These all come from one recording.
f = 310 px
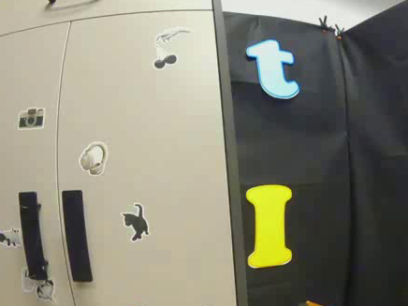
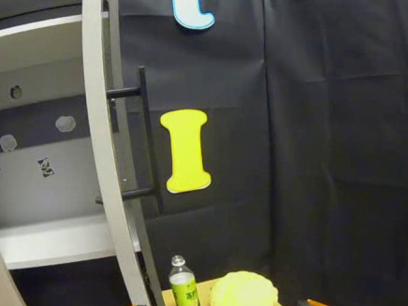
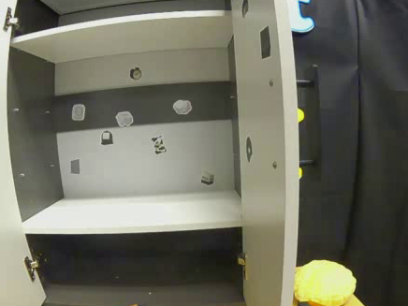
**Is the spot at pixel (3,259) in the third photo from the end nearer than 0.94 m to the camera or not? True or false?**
True.

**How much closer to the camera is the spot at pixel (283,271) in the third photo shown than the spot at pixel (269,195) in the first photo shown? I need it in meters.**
0.723

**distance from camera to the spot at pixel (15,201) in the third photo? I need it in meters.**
0.556

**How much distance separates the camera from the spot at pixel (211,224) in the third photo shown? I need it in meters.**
0.575

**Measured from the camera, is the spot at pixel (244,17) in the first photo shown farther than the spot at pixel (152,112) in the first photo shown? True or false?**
True.

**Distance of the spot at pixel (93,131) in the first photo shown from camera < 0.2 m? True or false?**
False.

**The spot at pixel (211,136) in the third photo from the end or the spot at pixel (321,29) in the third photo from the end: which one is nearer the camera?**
spot at pixel (211,136) in the third photo from the end

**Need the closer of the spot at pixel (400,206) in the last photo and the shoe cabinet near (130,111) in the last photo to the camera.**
shoe cabinet near (130,111) in the last photo

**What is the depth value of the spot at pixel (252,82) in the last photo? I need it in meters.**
0.403

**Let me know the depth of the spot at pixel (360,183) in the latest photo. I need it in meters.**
1.086

